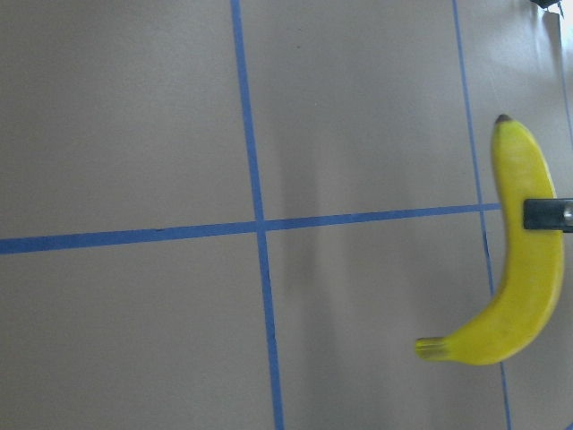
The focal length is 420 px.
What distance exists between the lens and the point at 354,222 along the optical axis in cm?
45.9

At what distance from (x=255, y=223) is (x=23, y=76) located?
0.686 feet

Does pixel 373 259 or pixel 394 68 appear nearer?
pixel 373 259

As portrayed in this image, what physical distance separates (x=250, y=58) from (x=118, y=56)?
12.5 centimetres

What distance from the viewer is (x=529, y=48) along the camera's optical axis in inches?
30.74

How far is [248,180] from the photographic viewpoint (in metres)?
0.384

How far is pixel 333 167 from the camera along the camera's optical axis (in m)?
0.450

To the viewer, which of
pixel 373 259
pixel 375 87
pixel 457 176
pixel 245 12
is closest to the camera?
pixel 245 12

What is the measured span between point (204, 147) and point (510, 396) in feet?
1.881

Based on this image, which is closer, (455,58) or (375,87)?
(375,87)

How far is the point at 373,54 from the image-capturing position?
511 mm

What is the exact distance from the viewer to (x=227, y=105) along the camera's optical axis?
0.380 meters

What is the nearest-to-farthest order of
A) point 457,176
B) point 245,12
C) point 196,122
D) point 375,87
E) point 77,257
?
point 77,257 < point 196,122 < point 245,12 < point 375,87 < point 457,176

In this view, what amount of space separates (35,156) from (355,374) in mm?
355

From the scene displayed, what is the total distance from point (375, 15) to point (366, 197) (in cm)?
23.5

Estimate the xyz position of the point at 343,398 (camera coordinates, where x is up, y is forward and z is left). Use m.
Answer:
(-0.184, 0.423, -0.058)

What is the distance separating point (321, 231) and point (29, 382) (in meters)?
0.276

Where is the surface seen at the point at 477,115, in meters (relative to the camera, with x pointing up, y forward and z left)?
(0.157, 0.641, -0.295)

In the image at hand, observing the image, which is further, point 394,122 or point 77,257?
point 394,122

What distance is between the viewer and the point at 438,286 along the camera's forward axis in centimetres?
53.6

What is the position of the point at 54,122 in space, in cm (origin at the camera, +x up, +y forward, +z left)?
(6.7, 29.5, 16.5)

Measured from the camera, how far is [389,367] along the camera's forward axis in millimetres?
467

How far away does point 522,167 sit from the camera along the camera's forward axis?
1.060ft
